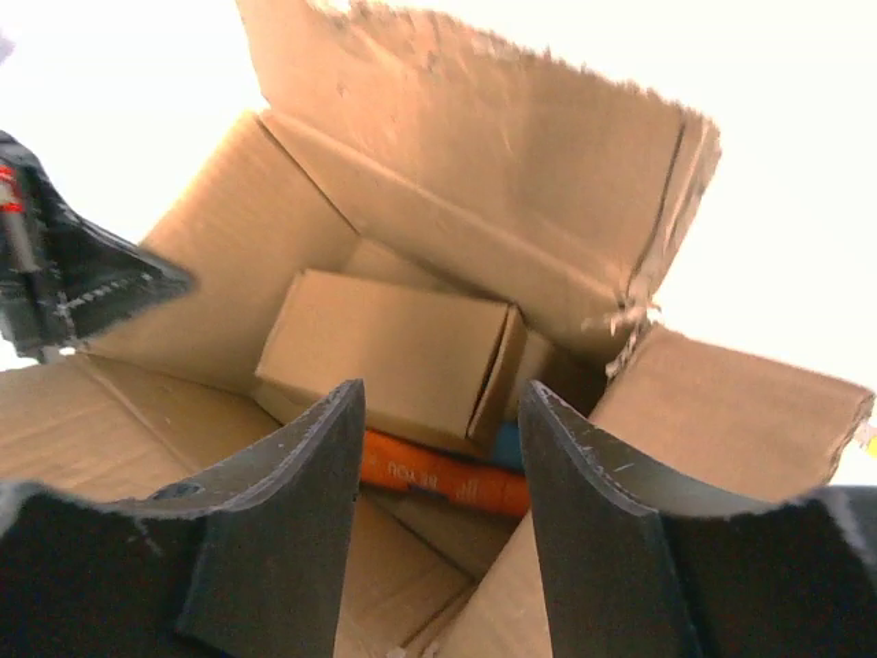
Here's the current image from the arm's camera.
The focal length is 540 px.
How long does the box at column 436, row 355 measure from end to end?
[a] 46 millimeters
[b] 93 millimeters
[c] 186 millimeters
c
Edge to edge, how wide is the box at column 436, row 355?
[a] 103 millimeters
[b] 54 millimeters
[c] 15 millimeters
[d] 28 millimeters
a
Depth reading at the box at column 436, row 355?
[a] 684 millimeters
[b] 1259 millimeters
[c] 202 millimeters
[d] 372 millimeters
d
